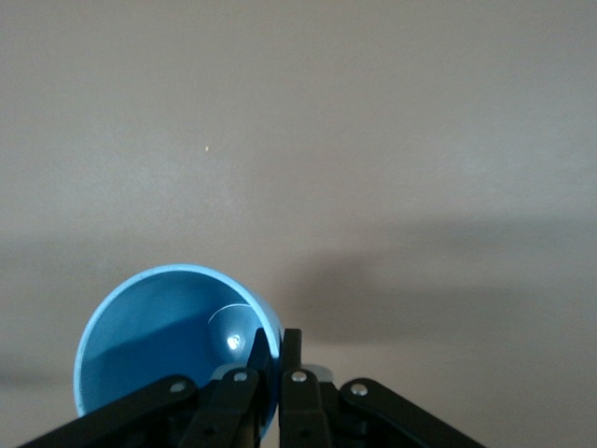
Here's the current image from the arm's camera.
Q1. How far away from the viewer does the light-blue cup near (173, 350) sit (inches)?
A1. 7.7 in

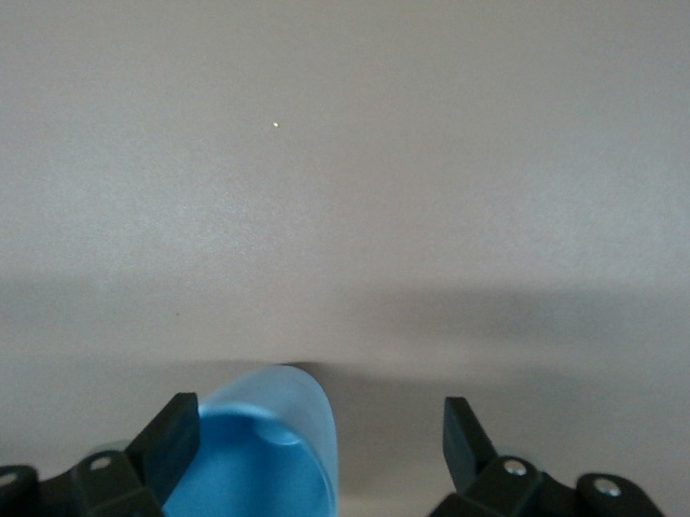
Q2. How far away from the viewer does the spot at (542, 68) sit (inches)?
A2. 10.2 in

